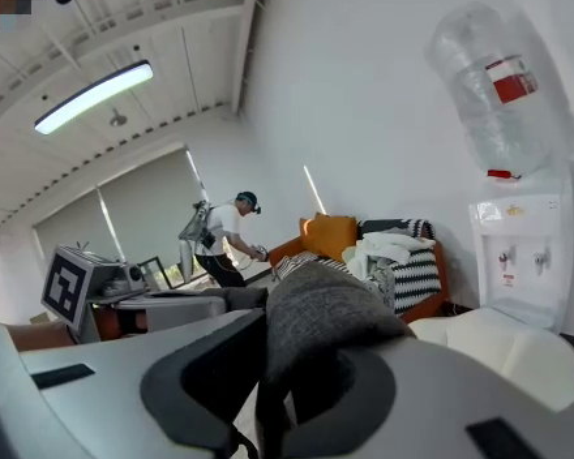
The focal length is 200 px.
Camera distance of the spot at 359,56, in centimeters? 79.6 cm
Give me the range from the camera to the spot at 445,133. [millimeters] 651 mm
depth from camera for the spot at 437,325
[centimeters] 56.0 cm
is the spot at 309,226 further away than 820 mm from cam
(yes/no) Yes
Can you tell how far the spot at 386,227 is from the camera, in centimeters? 118.6 cm
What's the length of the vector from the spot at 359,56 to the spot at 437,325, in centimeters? 127.0 cm
